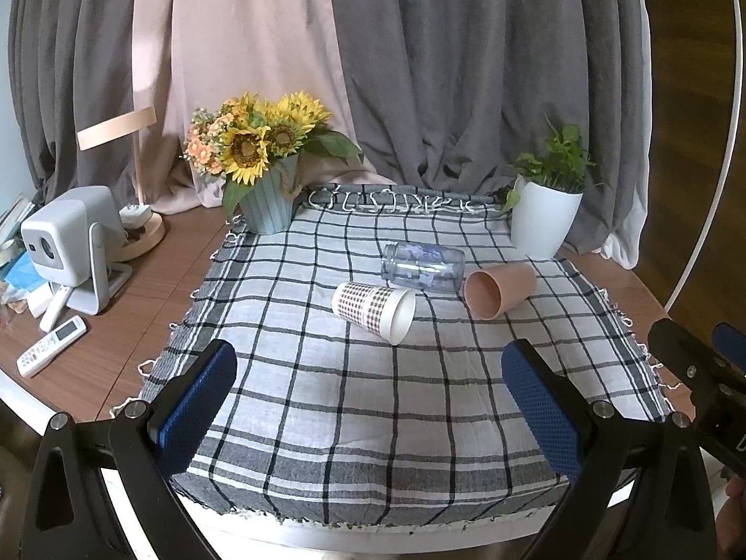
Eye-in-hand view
- Determine the physical width of the checked paper cup at (376, 312). Tell me briefly.
- About 5.9 cm across.
- When you look at this photo, can you tell me which of the two, the pink cup at (498, 291) or the checked cloth at (373, 409), is positioned farther away from the camera that took it? Tell me briefly.
- Looks like the pink cup.
- How long does the checked paper cup at (376, 312) measure from end to end? Tell me briefly.
- 10.9 cm end to end.
